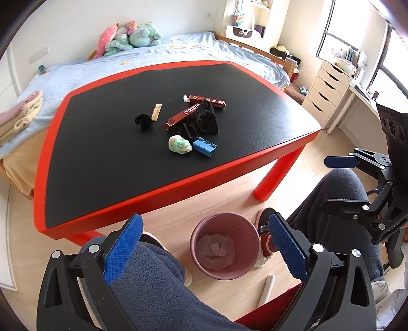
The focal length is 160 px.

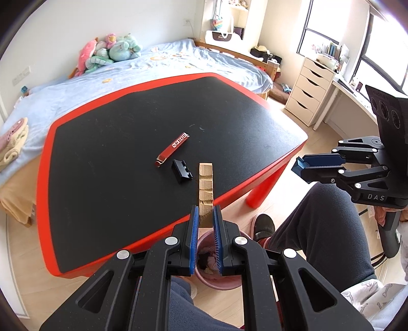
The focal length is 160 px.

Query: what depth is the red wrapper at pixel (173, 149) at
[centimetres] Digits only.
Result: 28.5
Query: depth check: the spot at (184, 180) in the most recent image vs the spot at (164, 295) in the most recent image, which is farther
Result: spot at (184, 180) in the most recent image
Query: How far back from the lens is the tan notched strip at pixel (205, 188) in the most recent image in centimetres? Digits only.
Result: 13.2
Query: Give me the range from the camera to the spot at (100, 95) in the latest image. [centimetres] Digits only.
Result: 55.1
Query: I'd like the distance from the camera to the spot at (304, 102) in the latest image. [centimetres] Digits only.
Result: 125.0
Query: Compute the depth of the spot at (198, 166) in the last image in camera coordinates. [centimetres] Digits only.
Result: 28.5
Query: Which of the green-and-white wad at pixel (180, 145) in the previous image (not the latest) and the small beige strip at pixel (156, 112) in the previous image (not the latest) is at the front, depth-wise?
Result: green-and-white wad
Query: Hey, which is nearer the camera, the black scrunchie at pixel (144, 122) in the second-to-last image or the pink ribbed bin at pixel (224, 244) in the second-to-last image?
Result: black scrunchie
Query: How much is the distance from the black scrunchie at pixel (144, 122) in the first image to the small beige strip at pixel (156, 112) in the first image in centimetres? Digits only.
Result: 4.9
